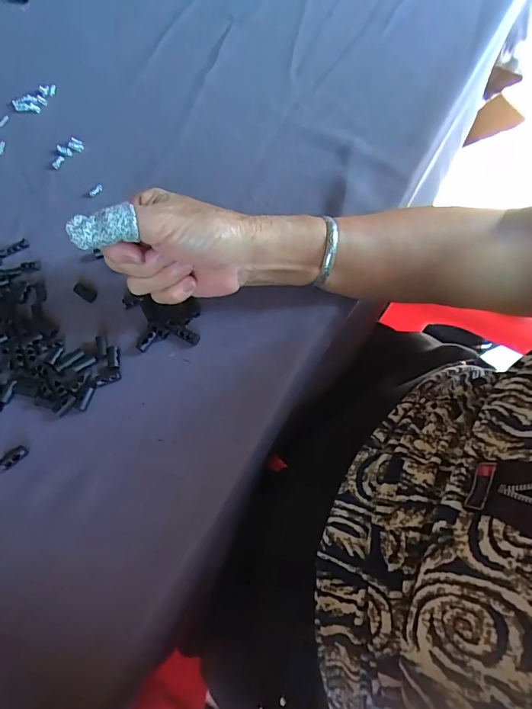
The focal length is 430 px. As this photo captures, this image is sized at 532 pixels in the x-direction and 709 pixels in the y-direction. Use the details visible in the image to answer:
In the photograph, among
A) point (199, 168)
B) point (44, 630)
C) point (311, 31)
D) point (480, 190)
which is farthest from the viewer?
point (480, 190)

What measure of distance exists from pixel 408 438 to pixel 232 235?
0.594 feet

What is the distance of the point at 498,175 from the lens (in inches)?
43.44

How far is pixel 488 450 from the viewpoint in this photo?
0.743ft

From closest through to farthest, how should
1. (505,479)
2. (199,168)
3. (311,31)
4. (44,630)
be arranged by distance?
(505,479) < (44,630) < (199,168) < (311,31)

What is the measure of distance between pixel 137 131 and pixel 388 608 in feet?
1.561

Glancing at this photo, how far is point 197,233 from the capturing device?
283mm

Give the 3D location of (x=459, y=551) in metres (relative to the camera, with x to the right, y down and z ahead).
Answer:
(0.092, 0.094, 0.203)

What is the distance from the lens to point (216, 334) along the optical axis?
1.144 ft

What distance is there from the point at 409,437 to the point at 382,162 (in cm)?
29.1

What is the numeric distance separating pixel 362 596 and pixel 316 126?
0.428m

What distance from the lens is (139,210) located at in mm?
274

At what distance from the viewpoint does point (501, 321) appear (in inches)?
15.01

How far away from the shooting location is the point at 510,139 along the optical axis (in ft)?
3.252

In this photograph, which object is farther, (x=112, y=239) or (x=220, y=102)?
(x=220, y=102)

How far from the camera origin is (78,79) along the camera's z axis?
1.664 ft

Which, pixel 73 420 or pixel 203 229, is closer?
pixel 203 229

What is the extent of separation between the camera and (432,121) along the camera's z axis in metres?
0.650

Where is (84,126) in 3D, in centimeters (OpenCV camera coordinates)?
(-19.0, -23.9, 44.9)

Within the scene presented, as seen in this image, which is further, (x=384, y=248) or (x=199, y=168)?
(x=199, y=168)

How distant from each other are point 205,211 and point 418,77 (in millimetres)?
467

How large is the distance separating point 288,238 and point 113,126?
271 millimetres

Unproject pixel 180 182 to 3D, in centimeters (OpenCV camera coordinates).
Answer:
(-8.5, -17.0, 42.2)
